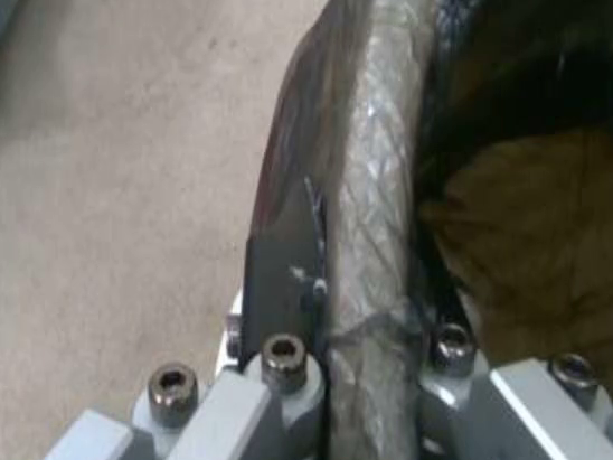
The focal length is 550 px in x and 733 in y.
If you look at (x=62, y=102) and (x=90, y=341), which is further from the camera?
(x=62, y=102)

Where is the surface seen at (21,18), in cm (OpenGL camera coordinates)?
(-39.6, 22.0, -72.0)

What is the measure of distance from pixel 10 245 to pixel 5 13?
257 millimetres

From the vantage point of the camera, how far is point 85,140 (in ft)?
2.07

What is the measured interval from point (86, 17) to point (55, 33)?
4.6cm

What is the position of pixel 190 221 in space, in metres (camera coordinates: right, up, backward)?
(-0.129, 0.007, -0.595)

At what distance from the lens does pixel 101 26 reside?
724 millimetres

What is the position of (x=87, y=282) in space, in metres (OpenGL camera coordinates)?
(-0.228, -0.042, -0.550)

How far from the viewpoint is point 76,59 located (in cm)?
69.2

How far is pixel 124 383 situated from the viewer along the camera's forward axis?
505mm

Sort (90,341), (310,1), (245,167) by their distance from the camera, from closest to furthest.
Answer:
(90,341)
(245,167)
(310,1)

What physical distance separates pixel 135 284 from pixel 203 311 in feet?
0.25

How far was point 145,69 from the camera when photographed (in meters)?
0.69

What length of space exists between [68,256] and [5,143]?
0.517 ft

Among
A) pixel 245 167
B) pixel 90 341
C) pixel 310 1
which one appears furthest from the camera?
pixel 310 1

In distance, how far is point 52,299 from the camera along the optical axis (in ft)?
1.77

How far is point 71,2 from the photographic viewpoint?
741 millimetres

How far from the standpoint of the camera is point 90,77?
679mm

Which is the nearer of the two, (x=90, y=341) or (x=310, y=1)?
(x=90, y=341)

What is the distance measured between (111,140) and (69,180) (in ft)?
0.20

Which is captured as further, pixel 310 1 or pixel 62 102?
pixel 310 1

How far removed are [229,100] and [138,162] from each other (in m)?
0.13

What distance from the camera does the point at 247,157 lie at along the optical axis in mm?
639
